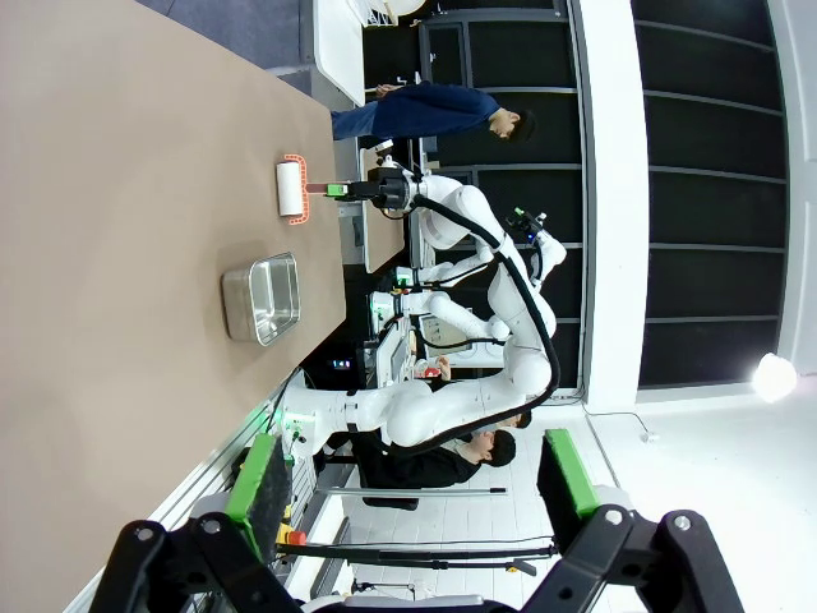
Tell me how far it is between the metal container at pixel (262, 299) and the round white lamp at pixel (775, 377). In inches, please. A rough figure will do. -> 194 in
